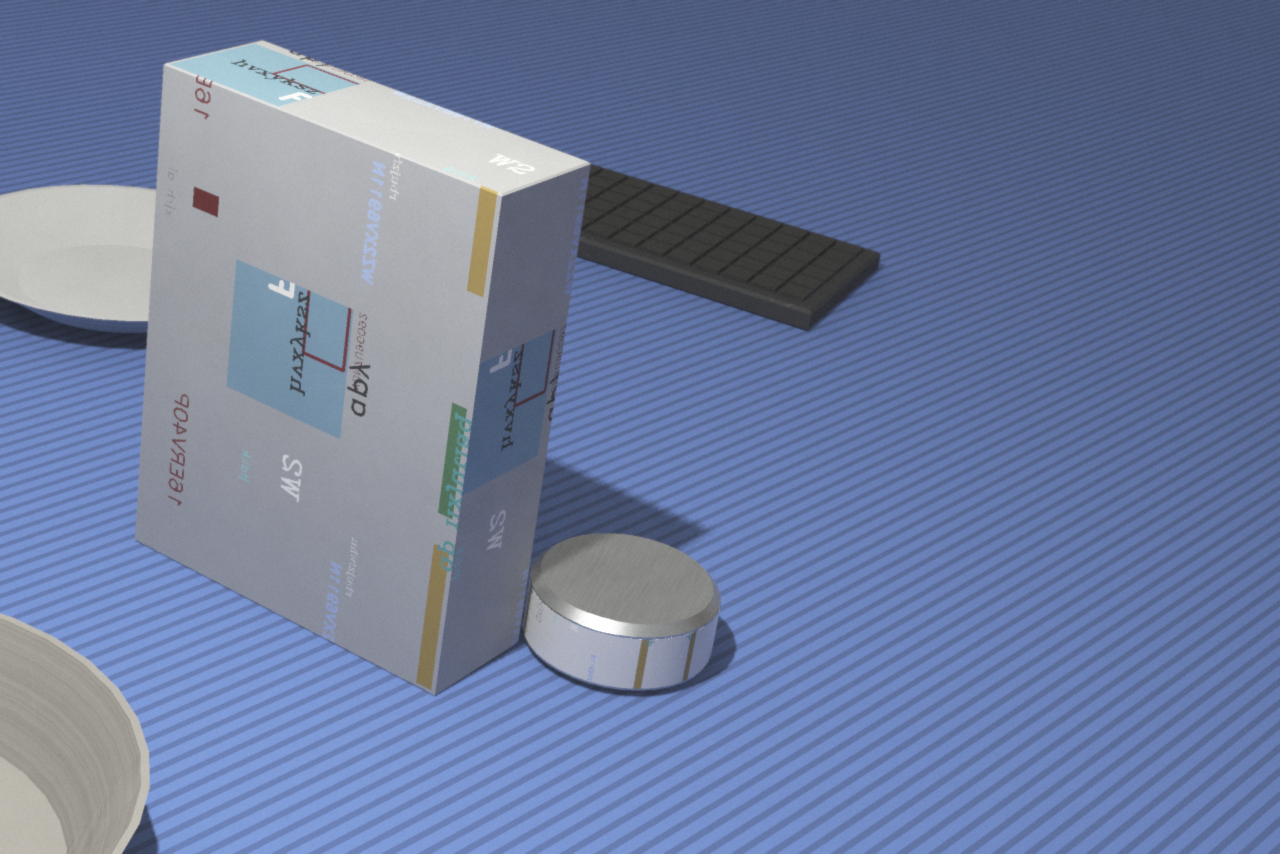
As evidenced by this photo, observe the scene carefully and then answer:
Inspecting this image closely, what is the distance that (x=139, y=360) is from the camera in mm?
1170

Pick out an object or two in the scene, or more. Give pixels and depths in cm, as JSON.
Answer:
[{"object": "box", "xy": [353, 354], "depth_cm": 89.8}]

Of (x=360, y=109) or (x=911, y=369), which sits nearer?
(x=360, y=109)

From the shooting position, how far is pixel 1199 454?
127.0 centimetres

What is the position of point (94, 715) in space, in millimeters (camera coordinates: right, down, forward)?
(-203, 107, 824)

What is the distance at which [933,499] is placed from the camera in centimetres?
116.7

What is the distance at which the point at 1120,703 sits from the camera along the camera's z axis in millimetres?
1012

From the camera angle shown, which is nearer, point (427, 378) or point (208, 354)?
point (427, 378)

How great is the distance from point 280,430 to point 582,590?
14.7 centimetres

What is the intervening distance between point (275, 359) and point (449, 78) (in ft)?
2.575

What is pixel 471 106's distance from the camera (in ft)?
5.320

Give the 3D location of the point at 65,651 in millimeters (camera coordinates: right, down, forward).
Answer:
(-218, 85, 840)

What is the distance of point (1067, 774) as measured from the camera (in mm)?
953

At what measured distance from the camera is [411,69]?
5.503ft

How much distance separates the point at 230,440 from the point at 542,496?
0.200 metres

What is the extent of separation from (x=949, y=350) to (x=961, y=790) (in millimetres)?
469

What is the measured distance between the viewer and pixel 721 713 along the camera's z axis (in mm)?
954
